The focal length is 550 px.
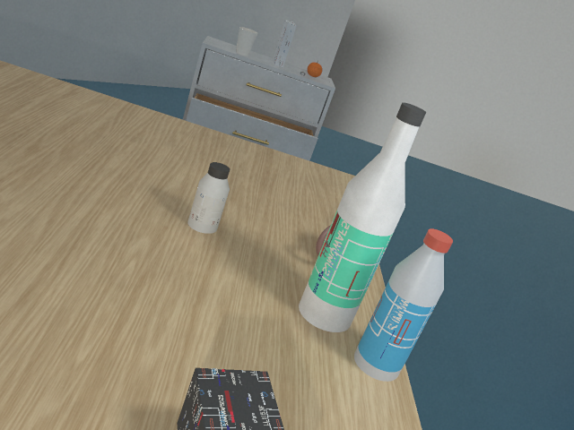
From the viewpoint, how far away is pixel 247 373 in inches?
19.55

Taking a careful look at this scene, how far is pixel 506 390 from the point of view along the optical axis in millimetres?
2253

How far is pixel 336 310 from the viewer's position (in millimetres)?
700

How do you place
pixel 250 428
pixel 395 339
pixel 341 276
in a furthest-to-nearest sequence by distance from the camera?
pixel 341 276
pixel 395 339
pixel 250 428

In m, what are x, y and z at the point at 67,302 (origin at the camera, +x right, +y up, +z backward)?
(-0.237, -0.095, -0.612)

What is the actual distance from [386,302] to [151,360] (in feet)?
0.87

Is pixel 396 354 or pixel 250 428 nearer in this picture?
pixel 250 428

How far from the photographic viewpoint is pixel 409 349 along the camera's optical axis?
0.65 meters

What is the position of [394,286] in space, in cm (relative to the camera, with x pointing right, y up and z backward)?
(12.3, -8.2, -62.3)

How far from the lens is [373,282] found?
870 mm

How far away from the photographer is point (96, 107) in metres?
1.15

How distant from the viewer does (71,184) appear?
843 mm

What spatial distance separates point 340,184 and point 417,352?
52.10 inches

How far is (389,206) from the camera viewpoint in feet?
2.10

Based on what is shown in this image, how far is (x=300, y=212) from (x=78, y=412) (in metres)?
0.59

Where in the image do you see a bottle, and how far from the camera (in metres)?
[360,230], 0.652 metres

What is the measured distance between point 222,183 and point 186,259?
127mm

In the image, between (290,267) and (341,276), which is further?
(290,267)
